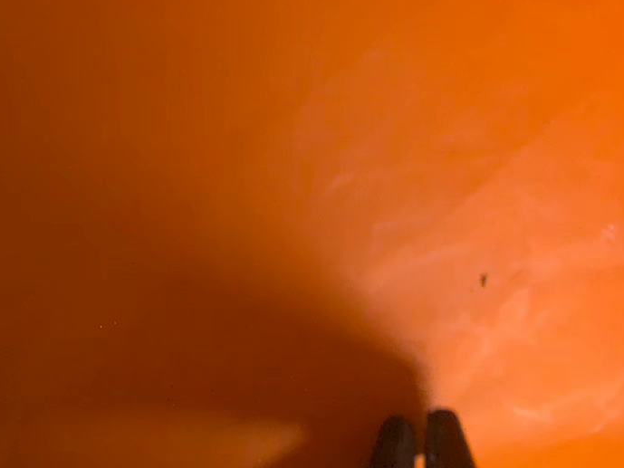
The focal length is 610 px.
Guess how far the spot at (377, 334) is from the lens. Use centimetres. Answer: about 9.3 cm
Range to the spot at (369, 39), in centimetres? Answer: about 7.6 cm
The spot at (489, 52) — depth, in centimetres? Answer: about 8.1 cm
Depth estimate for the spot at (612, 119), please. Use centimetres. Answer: about 9.0 cm
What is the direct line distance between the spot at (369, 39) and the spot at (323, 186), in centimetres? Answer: about 1.9 cm
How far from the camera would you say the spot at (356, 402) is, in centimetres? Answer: about 9.7 cm
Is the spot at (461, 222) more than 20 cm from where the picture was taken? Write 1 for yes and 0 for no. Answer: 0
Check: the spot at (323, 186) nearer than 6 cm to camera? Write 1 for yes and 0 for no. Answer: 0
